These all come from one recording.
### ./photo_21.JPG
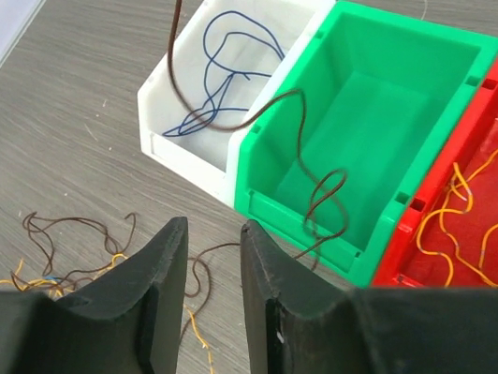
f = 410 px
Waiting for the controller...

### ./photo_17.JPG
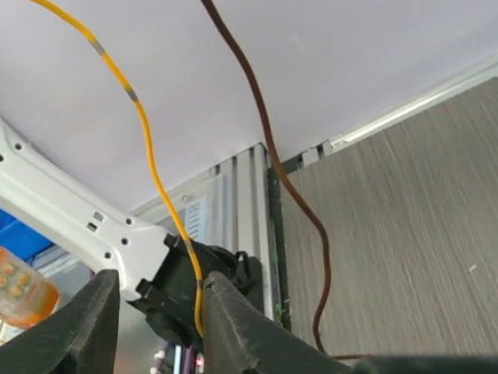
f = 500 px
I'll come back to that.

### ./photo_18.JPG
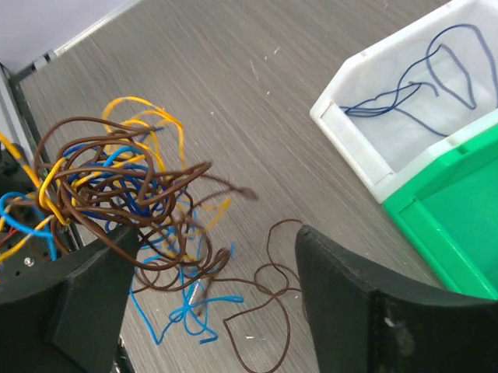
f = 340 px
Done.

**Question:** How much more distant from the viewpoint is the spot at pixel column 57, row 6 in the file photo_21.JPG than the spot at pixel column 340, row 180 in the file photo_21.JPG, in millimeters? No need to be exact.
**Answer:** 244

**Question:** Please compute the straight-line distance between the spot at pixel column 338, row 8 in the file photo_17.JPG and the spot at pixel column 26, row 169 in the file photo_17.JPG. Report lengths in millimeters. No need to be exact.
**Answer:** 416

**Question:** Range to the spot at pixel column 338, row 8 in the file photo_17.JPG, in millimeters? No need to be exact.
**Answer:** 616

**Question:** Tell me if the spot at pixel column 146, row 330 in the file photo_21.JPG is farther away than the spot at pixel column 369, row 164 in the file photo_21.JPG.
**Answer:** Nope.

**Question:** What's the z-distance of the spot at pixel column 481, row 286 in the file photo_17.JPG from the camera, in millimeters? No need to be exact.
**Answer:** 427

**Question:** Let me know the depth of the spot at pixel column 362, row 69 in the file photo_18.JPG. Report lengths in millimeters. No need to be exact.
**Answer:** 329

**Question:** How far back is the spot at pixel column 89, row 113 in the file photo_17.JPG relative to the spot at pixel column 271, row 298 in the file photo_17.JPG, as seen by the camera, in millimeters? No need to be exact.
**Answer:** 162

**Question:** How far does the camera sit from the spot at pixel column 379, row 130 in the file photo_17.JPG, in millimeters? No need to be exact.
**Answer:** 646

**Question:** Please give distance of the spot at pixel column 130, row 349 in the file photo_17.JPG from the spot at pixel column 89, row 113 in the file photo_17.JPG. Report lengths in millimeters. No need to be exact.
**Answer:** 335

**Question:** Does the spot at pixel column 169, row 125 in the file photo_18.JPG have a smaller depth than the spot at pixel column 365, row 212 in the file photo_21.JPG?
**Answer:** Nope.

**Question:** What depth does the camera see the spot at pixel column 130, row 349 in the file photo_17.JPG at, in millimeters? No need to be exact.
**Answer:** 604

